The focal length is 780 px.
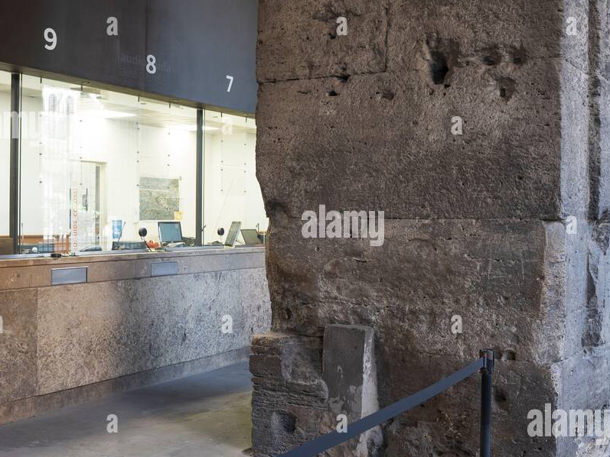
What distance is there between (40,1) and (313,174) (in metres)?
3.13

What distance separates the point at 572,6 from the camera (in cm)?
400

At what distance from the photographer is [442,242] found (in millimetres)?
4208

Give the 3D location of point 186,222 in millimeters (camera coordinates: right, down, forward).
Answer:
(-1225, -64, 8196)

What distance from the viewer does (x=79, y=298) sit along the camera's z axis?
6200 mm

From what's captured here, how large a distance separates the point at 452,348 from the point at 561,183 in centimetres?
105

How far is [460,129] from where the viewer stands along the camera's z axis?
13.6 ft

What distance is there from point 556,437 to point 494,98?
1.76 meters

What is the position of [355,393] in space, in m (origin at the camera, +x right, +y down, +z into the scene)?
(0.29, 0.94, 4.39)

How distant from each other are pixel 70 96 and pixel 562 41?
444cm

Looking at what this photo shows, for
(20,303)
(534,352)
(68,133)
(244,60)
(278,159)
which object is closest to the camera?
(534,352)

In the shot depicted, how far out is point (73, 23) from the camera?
263 inches

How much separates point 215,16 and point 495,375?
228 inches

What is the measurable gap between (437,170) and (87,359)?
137 inches

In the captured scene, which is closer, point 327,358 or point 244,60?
point 327,358

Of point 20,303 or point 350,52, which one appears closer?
point 350,52

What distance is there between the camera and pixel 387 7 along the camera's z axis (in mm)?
4441

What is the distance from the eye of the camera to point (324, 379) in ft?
14.9

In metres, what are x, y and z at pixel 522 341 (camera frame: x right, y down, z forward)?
(1.11, 0.58, 3.94)

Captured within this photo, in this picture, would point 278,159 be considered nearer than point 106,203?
Yes

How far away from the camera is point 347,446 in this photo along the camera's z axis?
4402 mm

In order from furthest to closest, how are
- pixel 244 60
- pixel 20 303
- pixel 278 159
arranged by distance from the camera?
pixel 244 60 > pixel 20 303 > pixel 278 159

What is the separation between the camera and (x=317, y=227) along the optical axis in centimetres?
467
